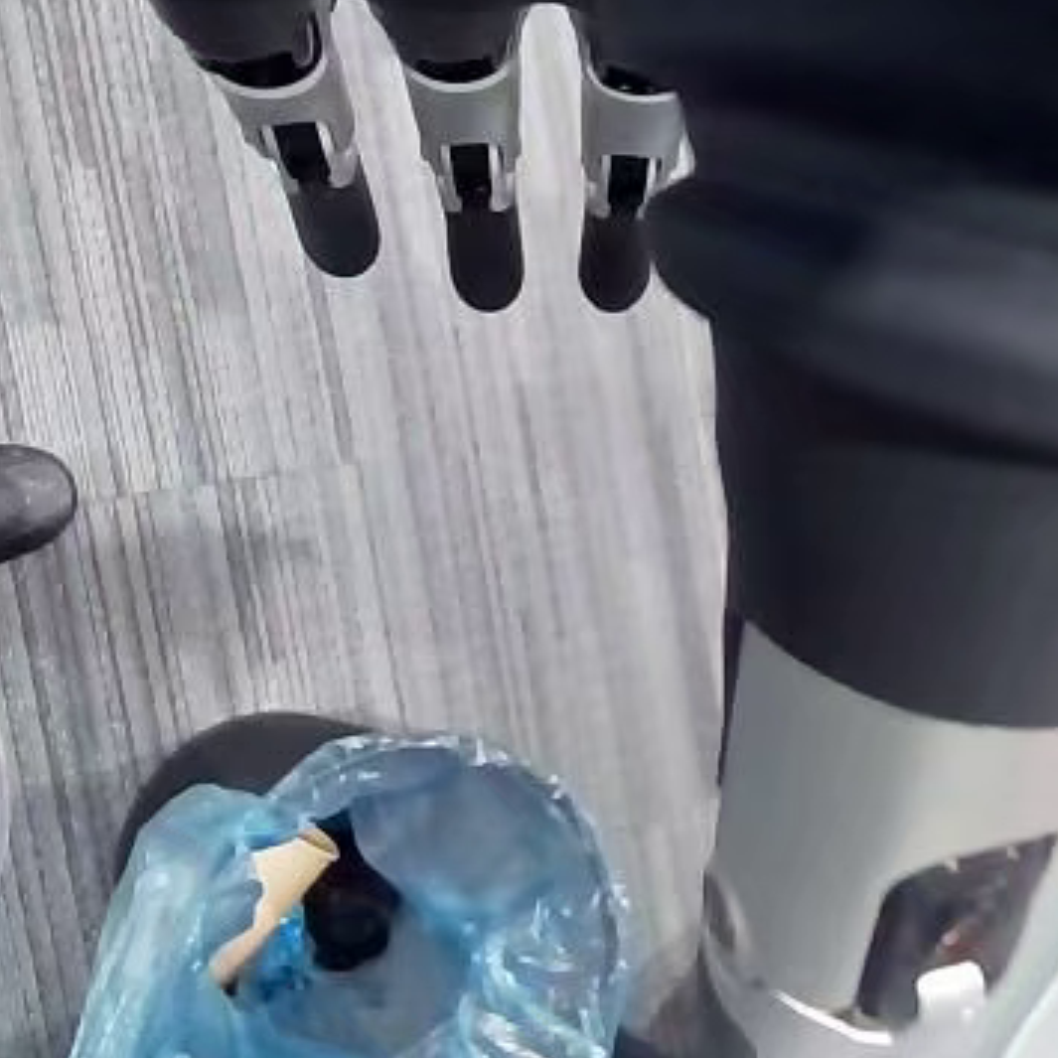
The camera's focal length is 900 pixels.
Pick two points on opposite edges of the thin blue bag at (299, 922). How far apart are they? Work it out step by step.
Real span ~ 24.0 cm
Edge pixels: (105, 922), (624, 922)
Span in pixels = 624 - 105 = 519 px
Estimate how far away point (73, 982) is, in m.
0.533
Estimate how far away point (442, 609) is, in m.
0.669
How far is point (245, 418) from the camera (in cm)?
60.5
